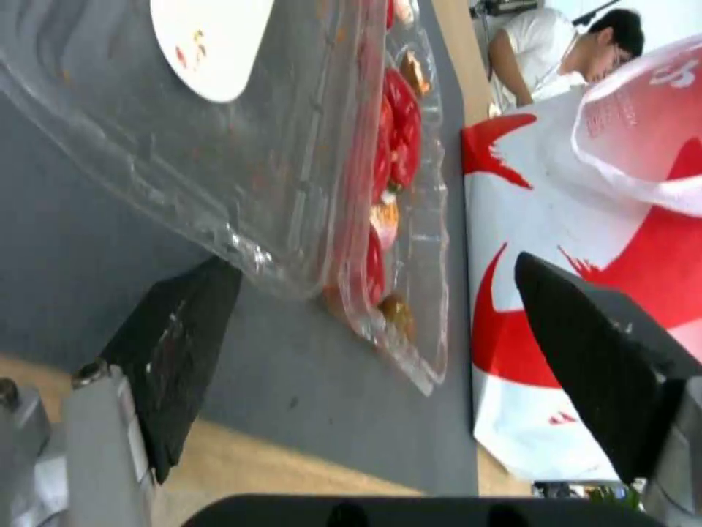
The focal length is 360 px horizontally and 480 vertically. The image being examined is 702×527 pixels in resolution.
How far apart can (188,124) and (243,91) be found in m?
0.030

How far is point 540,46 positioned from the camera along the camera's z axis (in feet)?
6.027

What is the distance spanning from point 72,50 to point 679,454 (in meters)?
0.153

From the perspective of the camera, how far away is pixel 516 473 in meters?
0.371

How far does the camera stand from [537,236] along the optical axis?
0.329m

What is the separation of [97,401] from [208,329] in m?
0.035

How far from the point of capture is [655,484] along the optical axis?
0.250ft

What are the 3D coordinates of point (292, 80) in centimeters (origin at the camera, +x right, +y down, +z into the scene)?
(-2.6, -6.4, 16.2)

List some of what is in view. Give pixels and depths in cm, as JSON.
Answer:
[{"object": "tray", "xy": [292, 146], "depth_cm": 15.8}]

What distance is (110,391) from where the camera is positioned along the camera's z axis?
0.066 metres

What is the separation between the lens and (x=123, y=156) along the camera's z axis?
0.312 ft

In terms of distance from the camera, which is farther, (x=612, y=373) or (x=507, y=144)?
(x=507, y=144)

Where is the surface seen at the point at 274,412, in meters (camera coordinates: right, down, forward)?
(-0.027, 0.040, 0.130)

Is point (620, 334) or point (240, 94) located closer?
point (620, 334)

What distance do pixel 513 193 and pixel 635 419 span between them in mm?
311

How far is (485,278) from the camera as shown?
0.361 metres

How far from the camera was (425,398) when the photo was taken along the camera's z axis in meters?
0.251

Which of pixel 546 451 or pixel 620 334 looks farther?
pixel 546 451
